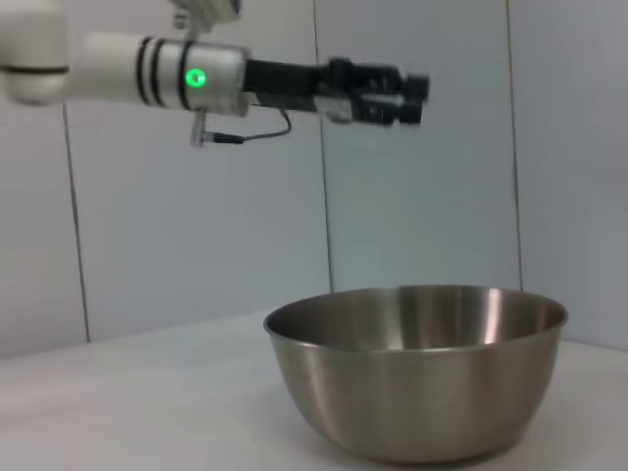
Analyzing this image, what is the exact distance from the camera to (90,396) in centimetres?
60.2

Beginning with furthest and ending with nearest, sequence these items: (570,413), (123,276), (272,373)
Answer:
1. (123,276)
2. (272,373)
3. (570,413)

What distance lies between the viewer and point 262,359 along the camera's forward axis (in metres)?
0.690

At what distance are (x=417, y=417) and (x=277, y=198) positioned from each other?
2.155 ft

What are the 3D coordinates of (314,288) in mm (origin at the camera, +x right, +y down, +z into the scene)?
(-11, 91, 1031)

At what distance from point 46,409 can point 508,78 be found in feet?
1.999

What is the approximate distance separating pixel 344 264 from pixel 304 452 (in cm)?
59.1

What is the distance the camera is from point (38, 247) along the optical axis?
791 mm

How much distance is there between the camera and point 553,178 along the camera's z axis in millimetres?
664

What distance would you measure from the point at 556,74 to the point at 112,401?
0.571 metres

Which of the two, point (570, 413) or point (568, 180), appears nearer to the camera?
point (570, 413)

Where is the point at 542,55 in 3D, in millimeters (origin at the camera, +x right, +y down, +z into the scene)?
(243, -200, 659)

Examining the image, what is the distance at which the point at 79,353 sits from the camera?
78.1 cm

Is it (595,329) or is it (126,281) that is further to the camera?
(126,281)

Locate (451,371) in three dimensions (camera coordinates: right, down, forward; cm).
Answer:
(7.8, 8.0, 35.6)

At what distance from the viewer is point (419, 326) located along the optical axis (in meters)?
0.529

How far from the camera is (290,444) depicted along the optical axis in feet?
1.498

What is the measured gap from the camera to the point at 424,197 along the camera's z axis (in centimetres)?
84.0

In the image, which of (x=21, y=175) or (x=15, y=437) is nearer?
(x=15, y=437)

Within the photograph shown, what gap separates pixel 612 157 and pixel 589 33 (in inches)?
5.05

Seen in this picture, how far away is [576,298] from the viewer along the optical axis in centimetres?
66.1

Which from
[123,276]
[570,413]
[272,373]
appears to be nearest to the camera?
[570,413]

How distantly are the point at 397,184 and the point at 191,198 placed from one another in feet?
1.021
